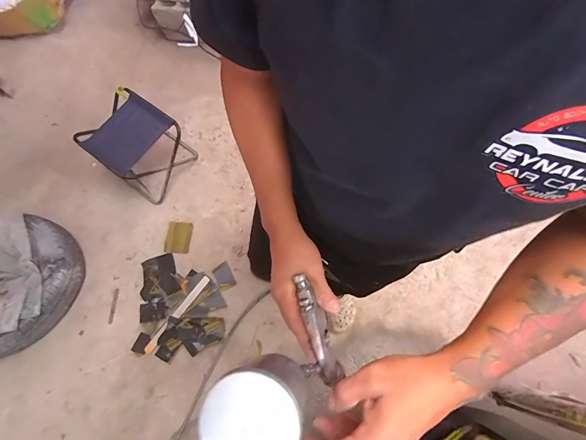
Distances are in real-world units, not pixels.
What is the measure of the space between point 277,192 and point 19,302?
1.230 m

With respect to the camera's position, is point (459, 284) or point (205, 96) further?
point (205, 96)

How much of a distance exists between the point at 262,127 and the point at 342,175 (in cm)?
13.8

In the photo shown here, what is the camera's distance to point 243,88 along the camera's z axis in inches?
14.73

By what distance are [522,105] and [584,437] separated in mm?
592

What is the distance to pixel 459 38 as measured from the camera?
162 mm

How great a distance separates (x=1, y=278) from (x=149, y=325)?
0.640 m

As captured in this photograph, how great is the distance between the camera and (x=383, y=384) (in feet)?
0.917

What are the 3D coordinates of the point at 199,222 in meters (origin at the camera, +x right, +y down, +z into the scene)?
(-0.417, 0.013, 1.442)

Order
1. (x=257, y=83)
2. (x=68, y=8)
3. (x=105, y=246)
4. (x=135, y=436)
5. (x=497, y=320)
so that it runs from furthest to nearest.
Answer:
(x=68, y=8)
(x=105, y=246)
(x=135, y=436)
(x=257, y=83)
(x=497, y=320)

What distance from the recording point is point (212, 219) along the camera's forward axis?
4.725 feet

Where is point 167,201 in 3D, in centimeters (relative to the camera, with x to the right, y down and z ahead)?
(-58.9, -8.6, 151.6)

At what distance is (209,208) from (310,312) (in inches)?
46.48

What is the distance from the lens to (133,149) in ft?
4.209

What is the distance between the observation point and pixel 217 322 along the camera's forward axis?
1258mm

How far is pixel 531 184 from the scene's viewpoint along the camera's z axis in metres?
0.205

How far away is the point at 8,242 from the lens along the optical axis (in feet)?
4.141

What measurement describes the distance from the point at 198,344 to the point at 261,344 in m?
0.249

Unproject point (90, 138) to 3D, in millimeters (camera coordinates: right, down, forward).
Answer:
(-816, -328, 1296)

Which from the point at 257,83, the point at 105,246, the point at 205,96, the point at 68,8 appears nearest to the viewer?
the point at 257,83

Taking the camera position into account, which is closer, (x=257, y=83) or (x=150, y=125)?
(x=257, y=83)

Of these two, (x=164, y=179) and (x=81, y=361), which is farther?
(x=164, y=179)

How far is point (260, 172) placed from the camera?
1.304ft
